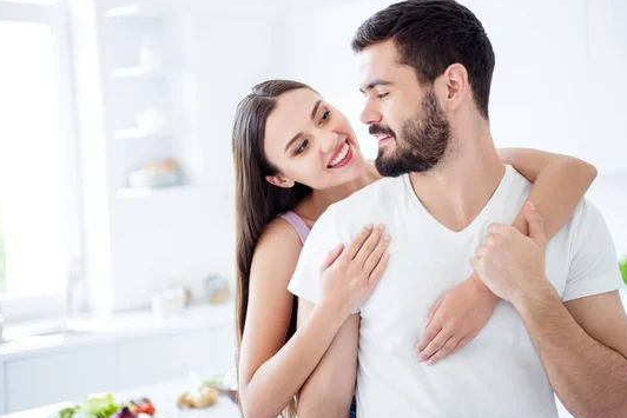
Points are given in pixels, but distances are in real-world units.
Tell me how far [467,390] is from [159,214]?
10.7 feet

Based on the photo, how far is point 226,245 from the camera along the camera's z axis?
15.6 feet

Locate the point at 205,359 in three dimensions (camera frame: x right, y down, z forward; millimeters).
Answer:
(-559, 781, 4179)

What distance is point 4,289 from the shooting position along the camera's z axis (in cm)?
429

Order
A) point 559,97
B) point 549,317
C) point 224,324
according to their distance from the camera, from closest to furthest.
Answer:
point 549,317 → point 559,97 → point 224,324

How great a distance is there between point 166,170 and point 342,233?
2970mm

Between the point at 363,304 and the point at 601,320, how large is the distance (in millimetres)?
442

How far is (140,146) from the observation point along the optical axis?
14.8ft

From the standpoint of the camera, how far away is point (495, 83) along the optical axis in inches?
147

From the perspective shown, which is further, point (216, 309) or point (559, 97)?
point (216, 309)

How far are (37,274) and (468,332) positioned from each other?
350cm

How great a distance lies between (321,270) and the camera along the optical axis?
1572 mm

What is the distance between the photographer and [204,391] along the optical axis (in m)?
2.54

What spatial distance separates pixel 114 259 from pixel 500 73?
220cm

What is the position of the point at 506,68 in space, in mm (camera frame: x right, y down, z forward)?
(882, -642, 3679)

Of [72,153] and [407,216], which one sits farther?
[72,153]

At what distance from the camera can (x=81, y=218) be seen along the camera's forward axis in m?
4.50

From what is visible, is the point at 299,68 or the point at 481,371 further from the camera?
the point at 299,68

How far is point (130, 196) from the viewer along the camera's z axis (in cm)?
425

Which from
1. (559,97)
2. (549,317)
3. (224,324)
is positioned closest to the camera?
(549,317)

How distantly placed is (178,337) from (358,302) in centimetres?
272

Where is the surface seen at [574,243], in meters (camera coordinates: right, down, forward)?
(0.50, 0.06, 1.53)

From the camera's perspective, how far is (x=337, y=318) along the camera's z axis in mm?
1516
